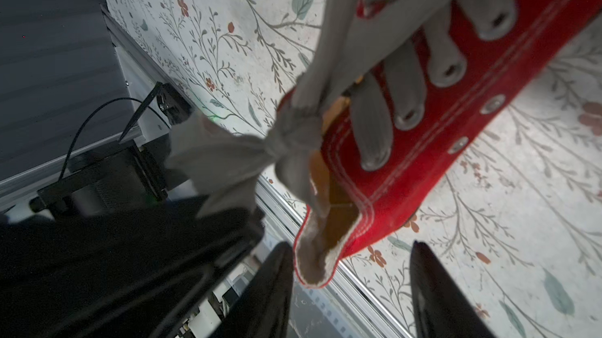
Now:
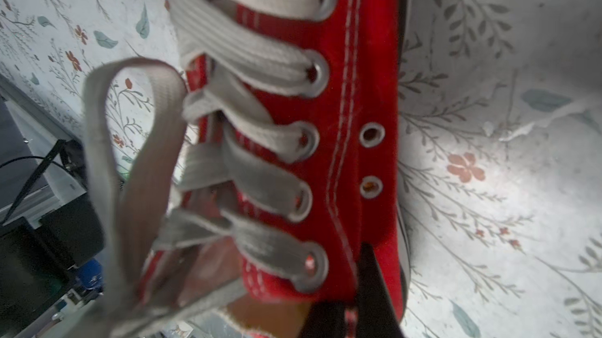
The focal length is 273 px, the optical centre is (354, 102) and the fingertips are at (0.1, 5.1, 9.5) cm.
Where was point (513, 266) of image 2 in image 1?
out of view
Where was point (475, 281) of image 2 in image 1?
[582, 249]
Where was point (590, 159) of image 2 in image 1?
out of view
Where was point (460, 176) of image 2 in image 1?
[593, 128]
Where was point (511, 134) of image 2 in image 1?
out of view
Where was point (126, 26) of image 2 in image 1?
out of view
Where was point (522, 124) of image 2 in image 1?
out of view
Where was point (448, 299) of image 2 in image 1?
[541, 267]
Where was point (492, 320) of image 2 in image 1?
[593, 296]
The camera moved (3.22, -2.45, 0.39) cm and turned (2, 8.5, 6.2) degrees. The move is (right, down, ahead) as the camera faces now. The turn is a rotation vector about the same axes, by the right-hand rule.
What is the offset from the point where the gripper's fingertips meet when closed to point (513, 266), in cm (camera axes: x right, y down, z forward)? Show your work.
In image 1: out of view, so can't triangulate
Estimated depth ≈ 11.8 cm
Right of the camera ≈ 6.9 cm
Down from the camera ≈ 6.6 cm
From the fingertips = (right, down, depth) − fingertips = (6.9, 6.6, 11.8) − (0.1, 5.1, 9.5) = (6.8, 1.5, 2.3) cm
If I closed now, would that point be between the fingertips? no
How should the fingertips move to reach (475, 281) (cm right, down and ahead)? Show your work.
In image 1: (582, 249)
Lens distortion: small
Corrected for the turn = (582, 249) rotated by (-2, -8.5, -6.2) degrees = (537, 224)
Disparity in x = 537 − 475 = 62 px
Pixels from centre = 537 − 354 = 183 px
Depth = (focal length × move right − pixels from centre × move ahead) ÷ disparity = (273 × 3.22 − 183 × 0.39) ÷ 62 = (879.06 − 71.37) ÷ 62 = 807.69 ÷ 62 = 13.0 cm
Right of the camera ≈ 5.8 cm
Down from the camera ≈ 7.9 cm
From the fingertips = (right, down, depth) − fingertips = (5.8, 7.9, 13.0) − (0.1, 5.1, 9.5) = (5.7, 2.8, 3.5) cm
If I closed now, would that point be between the fingertips? no
